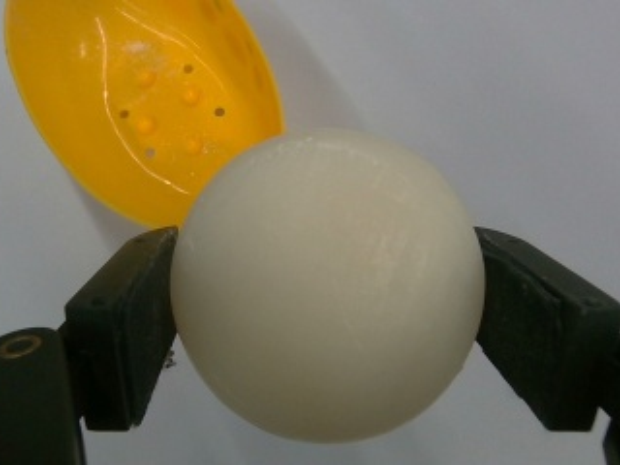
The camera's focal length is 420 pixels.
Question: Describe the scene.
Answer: A black two-fingered gripper holds a pale round ball in front of the camera. Behind it, a yellow-orange, curved object with small holes lies on a plain, light grey-white surface.

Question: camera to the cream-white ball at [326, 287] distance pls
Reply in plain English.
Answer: 3.1 in.

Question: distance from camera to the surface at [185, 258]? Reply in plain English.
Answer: 3.4 in.

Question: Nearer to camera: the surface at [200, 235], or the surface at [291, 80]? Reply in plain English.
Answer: The closer one is the surface at [200, 235].

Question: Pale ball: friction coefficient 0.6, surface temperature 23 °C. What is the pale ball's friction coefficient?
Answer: 0.6

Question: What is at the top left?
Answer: It is a glossy yellow-orange, bowl-like object with small holes and bumps in it.

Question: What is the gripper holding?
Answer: It is holding a smooth, cream-white ball between its two black fingers.

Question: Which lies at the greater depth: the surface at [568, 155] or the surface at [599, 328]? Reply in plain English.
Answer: That's the surface at [568, 155].

